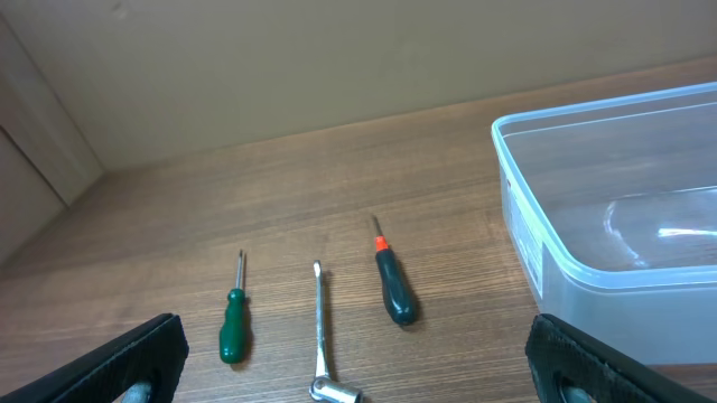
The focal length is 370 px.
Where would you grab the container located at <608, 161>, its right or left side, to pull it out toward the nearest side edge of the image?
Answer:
right
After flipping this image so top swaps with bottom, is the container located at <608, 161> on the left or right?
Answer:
right
